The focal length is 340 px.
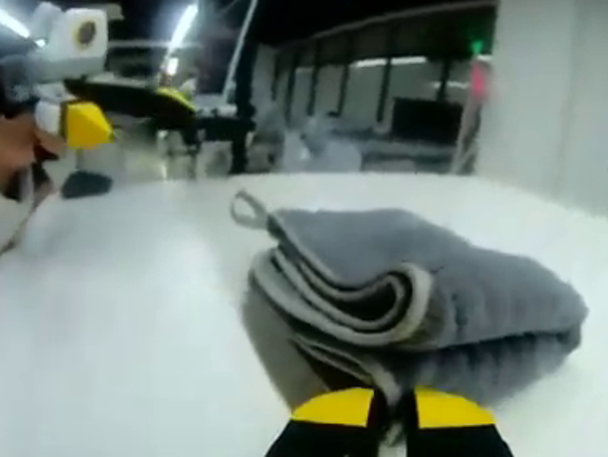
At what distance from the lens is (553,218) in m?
0.56

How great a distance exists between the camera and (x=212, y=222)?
1.324 ft

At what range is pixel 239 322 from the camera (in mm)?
221

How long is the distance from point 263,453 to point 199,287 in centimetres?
15.6

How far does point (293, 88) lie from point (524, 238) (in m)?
6.21

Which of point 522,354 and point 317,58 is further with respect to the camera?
point 317,58

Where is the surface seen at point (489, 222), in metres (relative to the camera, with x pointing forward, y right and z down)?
(0.485, 0.297, -0.011)

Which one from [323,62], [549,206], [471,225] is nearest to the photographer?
[471,225]

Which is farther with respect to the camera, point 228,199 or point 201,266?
point 228,199

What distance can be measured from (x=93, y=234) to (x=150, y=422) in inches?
11.03

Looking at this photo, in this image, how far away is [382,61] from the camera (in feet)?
14.17

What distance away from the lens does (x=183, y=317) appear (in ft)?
0.72

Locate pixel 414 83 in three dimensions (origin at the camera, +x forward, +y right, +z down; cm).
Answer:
(390.1, 135.4, -189.6)

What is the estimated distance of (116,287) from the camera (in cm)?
24.4

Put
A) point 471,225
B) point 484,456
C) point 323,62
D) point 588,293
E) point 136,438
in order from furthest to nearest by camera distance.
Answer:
point 323,62
point 471,225
point 588,293
point 136,438
point 484,456

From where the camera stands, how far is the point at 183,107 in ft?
1.02

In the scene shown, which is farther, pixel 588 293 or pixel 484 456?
pixel 588 293

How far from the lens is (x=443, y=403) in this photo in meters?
0.09

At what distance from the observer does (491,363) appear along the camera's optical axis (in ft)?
0.41

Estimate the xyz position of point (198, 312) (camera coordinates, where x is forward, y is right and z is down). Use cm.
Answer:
(22.6, -7.7, 5.8)

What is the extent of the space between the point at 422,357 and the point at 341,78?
560.2cm

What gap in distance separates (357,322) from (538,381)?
0.13 m

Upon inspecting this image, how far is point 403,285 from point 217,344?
0.438ft
